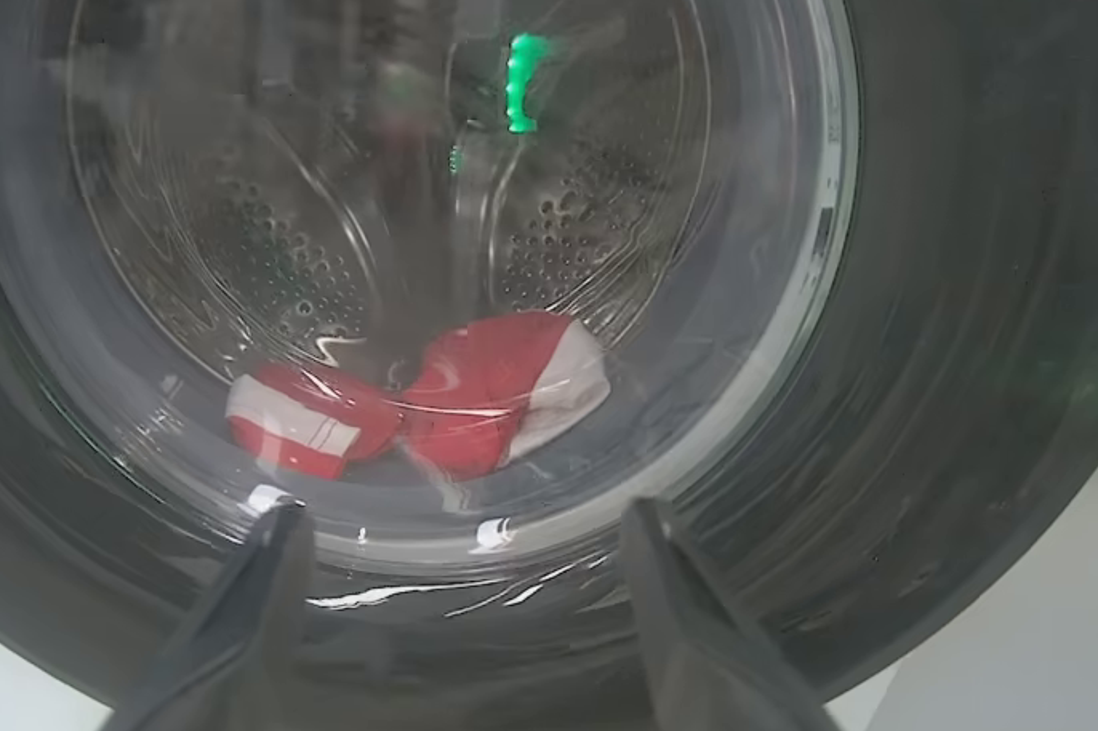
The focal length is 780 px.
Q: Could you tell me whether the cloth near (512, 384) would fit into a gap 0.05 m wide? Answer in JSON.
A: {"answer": false}
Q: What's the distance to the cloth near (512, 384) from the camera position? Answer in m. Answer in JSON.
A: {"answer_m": 0.402}
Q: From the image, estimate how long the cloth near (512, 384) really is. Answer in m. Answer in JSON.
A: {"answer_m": 0.109}
